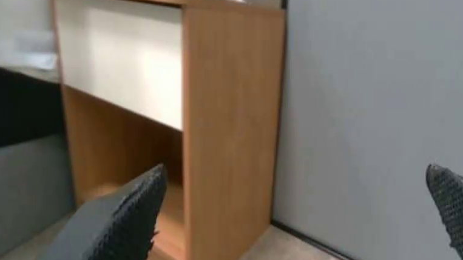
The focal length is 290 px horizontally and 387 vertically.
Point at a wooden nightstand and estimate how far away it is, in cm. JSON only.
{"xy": [222, 103], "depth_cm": 58.0}
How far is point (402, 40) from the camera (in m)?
0.60
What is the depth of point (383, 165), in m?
0.68
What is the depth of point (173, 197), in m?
0.80
